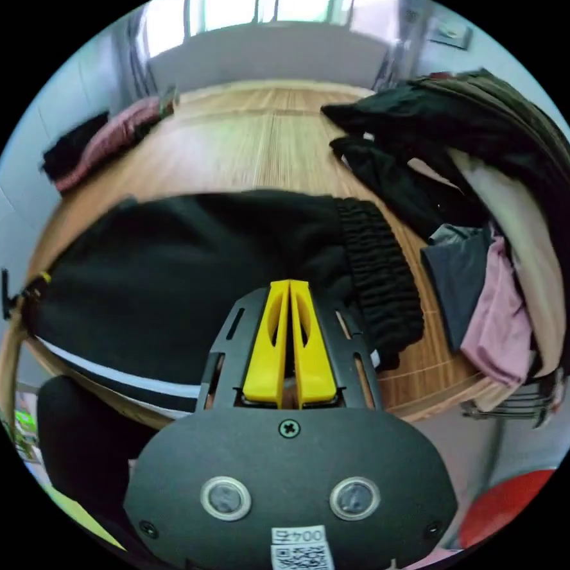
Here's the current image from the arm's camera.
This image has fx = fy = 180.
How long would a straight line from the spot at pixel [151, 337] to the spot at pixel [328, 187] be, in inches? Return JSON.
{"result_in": 16.8}

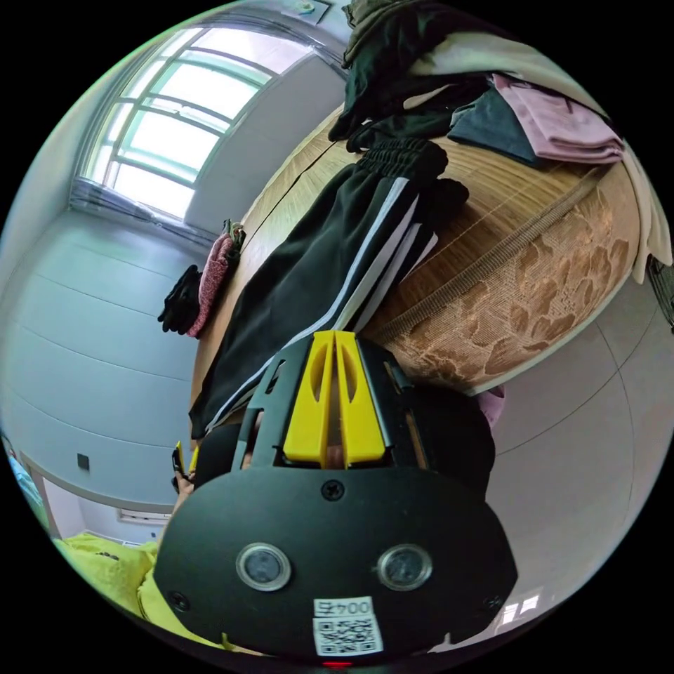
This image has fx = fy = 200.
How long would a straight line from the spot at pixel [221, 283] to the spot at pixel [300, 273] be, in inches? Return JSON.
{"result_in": 40.2}

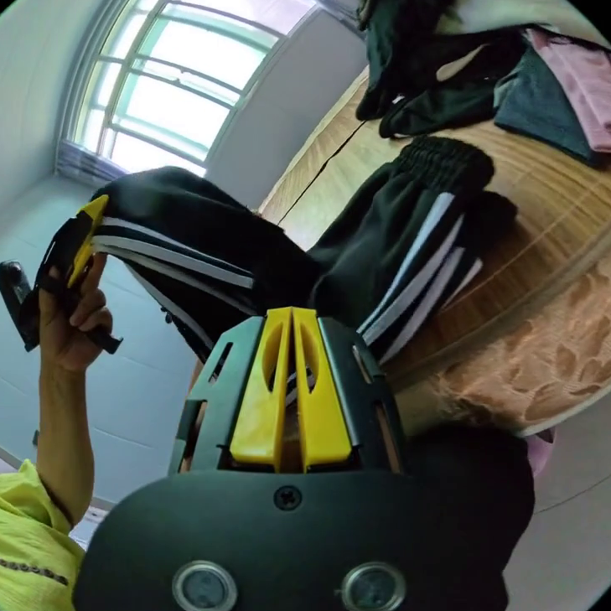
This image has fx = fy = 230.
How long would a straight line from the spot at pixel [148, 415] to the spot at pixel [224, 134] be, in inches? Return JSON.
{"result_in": 123.8}

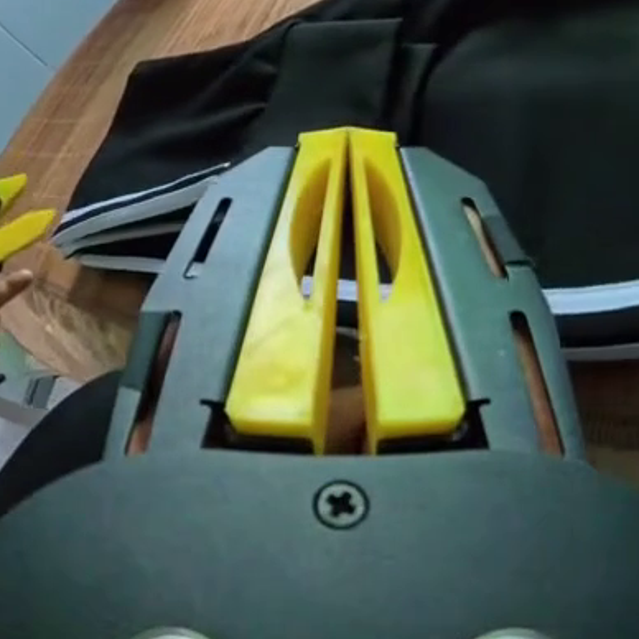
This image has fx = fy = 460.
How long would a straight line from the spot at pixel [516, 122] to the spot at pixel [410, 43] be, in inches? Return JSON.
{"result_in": 5.1}

